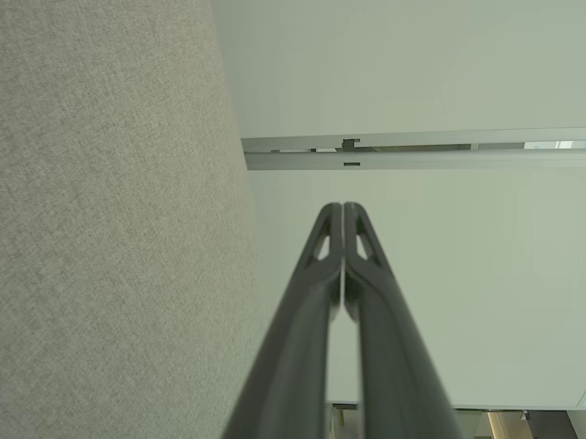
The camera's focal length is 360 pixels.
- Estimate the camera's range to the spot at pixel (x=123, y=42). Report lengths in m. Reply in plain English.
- The camera sees the spot at pixel (x=123, y=42) at a depth of 0.225 meters.
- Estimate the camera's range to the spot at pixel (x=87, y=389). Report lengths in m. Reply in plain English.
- The camera sees the spot at pixel (x=87, y=389) at a depth of 0.208 meters.
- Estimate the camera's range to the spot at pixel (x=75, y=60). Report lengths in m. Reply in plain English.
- The camera sees the spot at pixel (x=75, y=60) at a depth of 0.191 meters.
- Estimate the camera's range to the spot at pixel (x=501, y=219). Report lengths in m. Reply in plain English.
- The camera sees the spot at pixel (x=501, y=219) at a depth of 0.741 meters.
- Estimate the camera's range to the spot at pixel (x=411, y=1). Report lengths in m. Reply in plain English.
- The camera sees the spot at pixel (x=411, y=1) at a depth of 0.537 meters.
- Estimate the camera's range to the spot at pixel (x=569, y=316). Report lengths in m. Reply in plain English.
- The camera sees the spot at pixel (x=569, y=316) at a depth of 0.856 meters.
